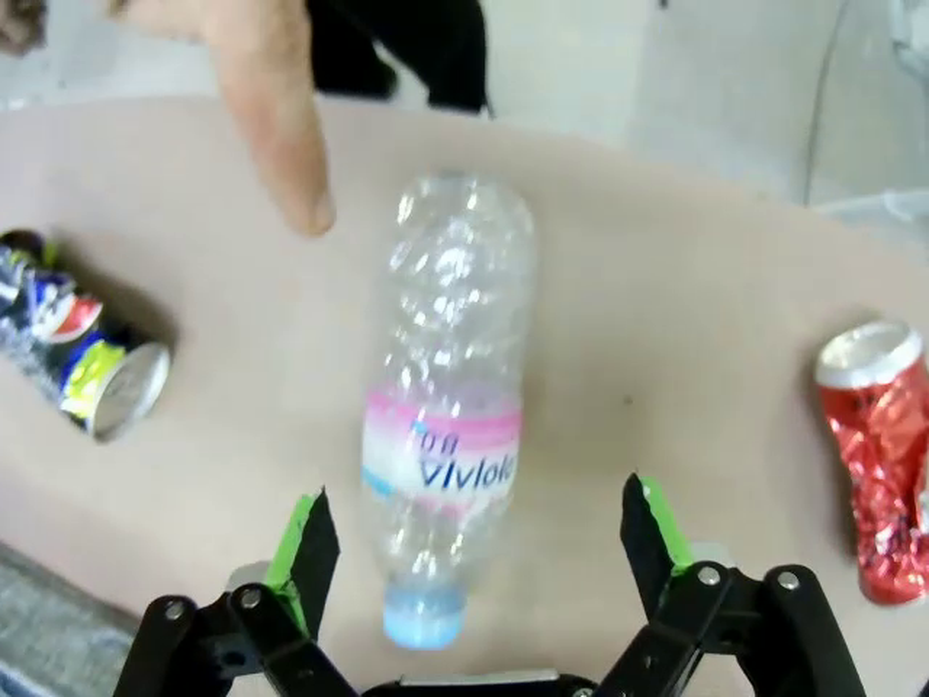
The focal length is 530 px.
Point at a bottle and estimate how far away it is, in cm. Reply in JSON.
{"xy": [446, 436], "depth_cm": 15.7}
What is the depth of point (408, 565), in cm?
17.5
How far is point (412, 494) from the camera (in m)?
0.162
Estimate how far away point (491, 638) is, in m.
0.223
